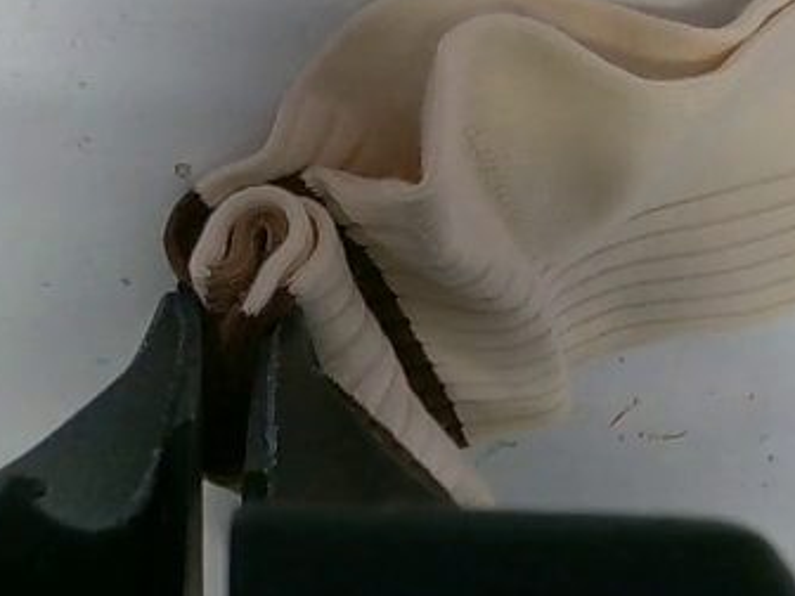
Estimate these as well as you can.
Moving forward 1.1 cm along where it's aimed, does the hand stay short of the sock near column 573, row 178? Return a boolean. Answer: True
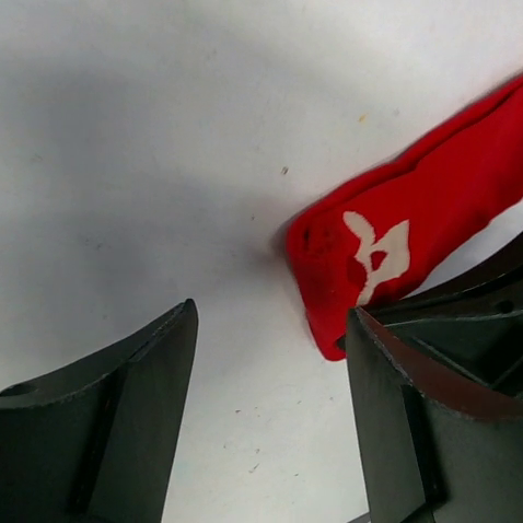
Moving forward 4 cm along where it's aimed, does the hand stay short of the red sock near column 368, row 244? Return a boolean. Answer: True
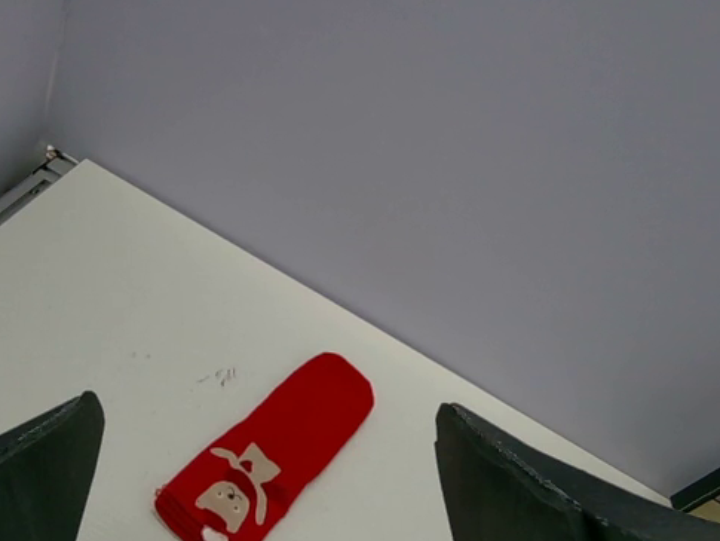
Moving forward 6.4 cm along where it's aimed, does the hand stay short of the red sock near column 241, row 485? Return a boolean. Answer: True
